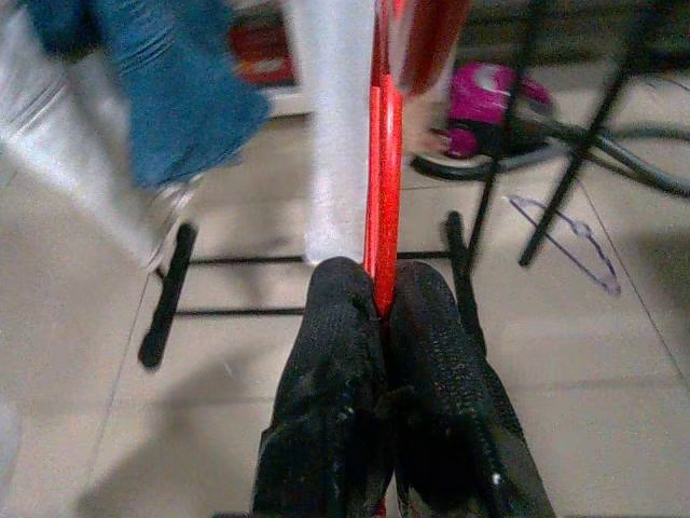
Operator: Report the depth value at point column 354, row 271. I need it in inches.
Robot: 3.4 in
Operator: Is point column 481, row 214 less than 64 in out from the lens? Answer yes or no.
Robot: yes
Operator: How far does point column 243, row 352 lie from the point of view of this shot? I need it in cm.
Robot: 86.4 cm
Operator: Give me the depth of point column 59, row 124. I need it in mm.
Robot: 479 mm
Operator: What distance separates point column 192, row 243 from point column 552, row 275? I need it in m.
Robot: 0.817 m
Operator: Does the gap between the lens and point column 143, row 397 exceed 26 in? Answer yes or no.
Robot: yes
